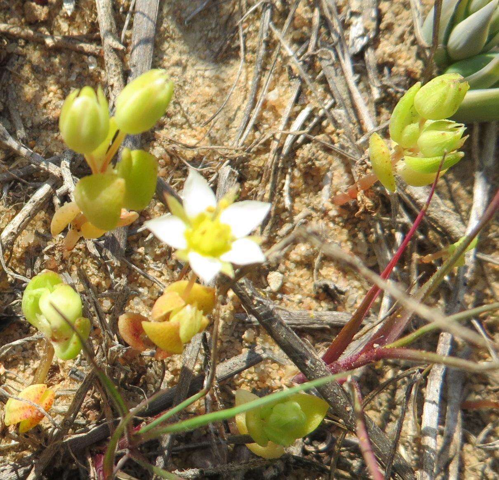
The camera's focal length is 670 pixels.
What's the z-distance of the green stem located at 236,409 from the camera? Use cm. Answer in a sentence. The green stem located at 236,409 is at a depth of 5.1 centimeters.
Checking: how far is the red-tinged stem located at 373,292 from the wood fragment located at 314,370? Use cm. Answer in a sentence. The red-tinged stem located at 373,292 and the wood fragment located at 314,370 are 0.9 centimeters apart.
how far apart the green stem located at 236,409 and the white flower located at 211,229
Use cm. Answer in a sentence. distance from the green stem located at 236,409 to the white flower located at 211,229 is roughly 1.4 centimeters
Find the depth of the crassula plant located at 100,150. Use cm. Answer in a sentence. In camera coordinates, the crassula plant located at 100,150 has a depth of 5.4 centimeters.
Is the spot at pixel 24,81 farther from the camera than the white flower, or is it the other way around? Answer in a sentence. Between the spot at pixel 24,81 and the white flower, the greater distance from the camera belongs to the spot at pixel 24,81.
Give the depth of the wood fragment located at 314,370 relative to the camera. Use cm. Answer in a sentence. The camera's distance to the wood fragment located at 314,370 comes out to 6.2 centimeters.
